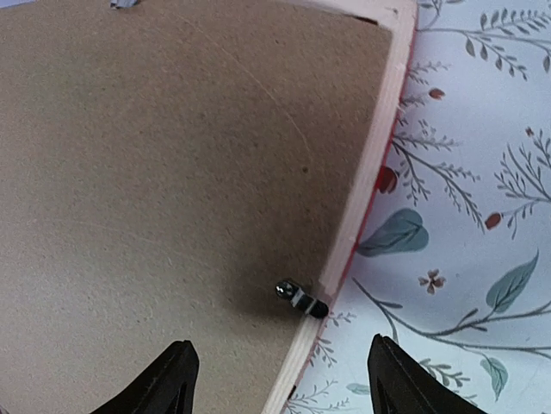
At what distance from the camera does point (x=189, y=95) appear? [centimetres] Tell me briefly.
Point (x=189, y=95) appears at a camera distance of 11.4 centimetres.
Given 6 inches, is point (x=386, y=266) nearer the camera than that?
Yes.
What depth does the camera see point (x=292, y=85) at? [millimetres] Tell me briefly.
Point (x=292, y=85) has a depth from the camera of 108 millimetres.
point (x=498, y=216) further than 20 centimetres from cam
No.
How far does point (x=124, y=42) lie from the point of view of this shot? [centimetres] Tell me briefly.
Point (x=124, y=42) lies at roughly 11.6 centimetres from the camera.
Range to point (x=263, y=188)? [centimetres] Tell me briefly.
The distance from the camera to point (x=263, y=188) is 11.2 centimetres.
